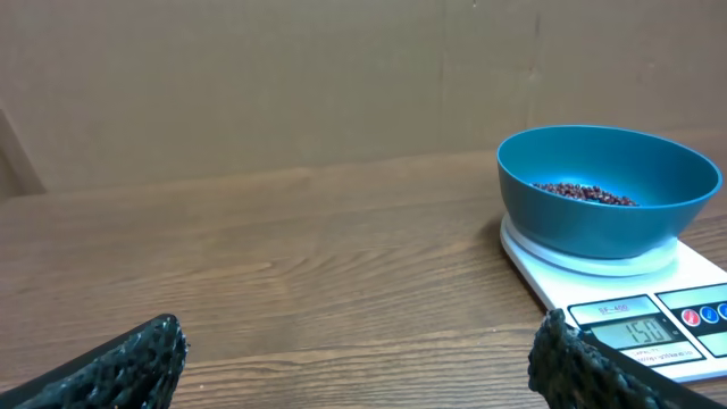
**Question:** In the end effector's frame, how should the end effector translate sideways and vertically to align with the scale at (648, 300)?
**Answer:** Move the gripper 222 millimetres to the right and 120 millimetres down.

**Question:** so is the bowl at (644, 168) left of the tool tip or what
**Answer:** No.

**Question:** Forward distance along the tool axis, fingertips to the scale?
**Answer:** About 154 millimetres, forward only.

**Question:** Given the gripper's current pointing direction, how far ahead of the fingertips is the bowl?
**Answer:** 268 millimetres.

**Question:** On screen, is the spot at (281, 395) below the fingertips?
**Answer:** Yes.

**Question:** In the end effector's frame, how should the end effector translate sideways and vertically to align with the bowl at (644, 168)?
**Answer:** Aligning the claw with the bowl at (644, 168) in the gripper frame takes 274 millimetres to the right and 52 millimetres down.

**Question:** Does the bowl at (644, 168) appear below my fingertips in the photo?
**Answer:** No.

